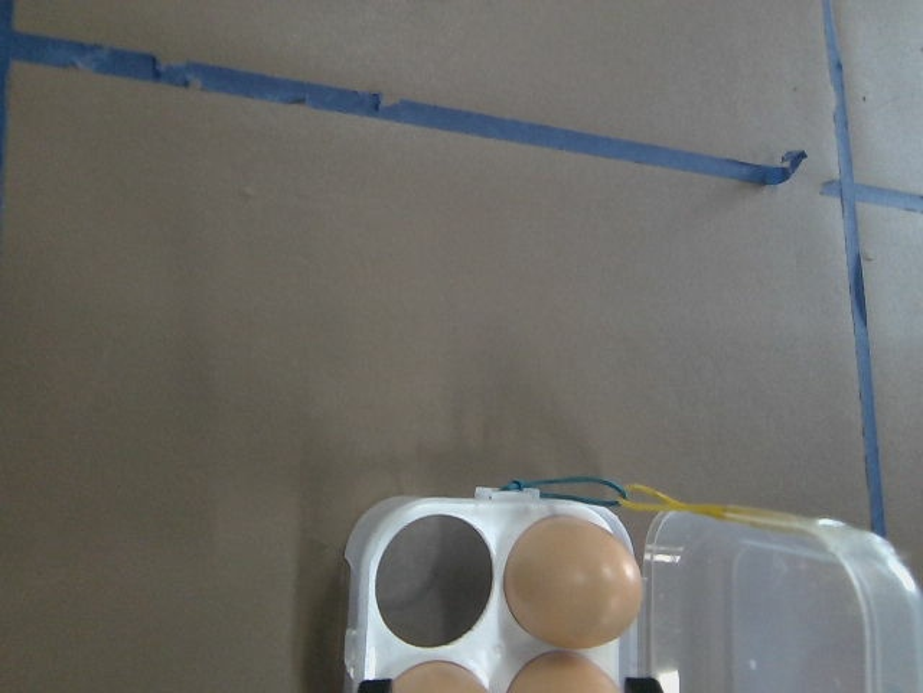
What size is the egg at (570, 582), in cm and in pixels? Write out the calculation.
Real size ≈ 4.5 cm
Edges: (511, 553), (636, 616)
Apparent size = √((636 - 511)² + (616 - 553)²) = 140 px
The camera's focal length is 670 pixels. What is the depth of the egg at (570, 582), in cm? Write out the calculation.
Depth = focal length × real size / apparent size = 670 × 4.5 / 140 = 21.5 cm
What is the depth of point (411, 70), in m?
0.275
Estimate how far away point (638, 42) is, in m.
0.323
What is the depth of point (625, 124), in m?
0.314
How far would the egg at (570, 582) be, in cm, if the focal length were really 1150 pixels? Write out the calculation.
Depth = focal length × real size / apparent size = 1150 × 4.5 / 140 = 37.0 cm
